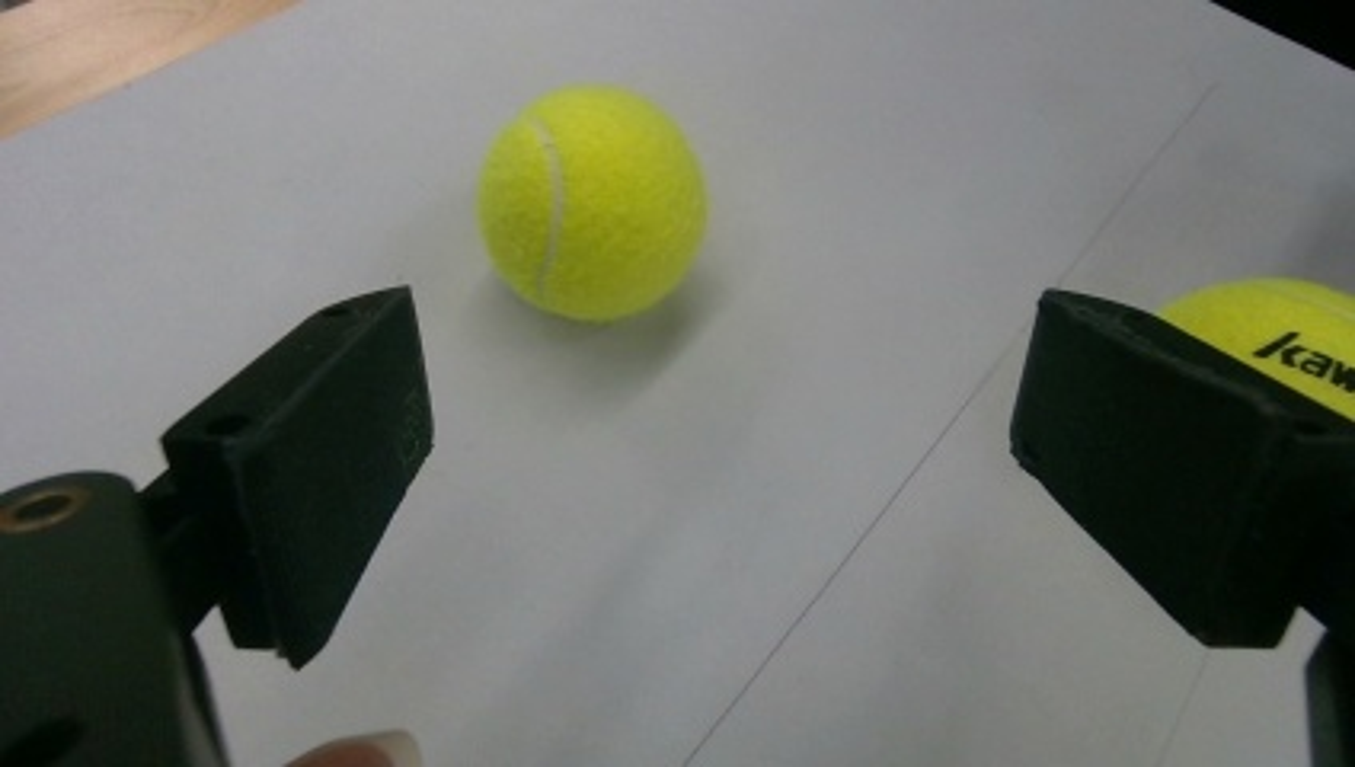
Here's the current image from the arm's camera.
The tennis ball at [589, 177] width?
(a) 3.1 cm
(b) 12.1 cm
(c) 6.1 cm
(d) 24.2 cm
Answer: c
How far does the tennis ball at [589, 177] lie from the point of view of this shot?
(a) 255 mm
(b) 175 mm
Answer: b
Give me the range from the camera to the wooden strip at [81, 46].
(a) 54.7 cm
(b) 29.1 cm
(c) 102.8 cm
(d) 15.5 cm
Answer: b
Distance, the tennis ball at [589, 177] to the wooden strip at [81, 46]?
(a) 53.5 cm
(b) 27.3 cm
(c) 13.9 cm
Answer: b
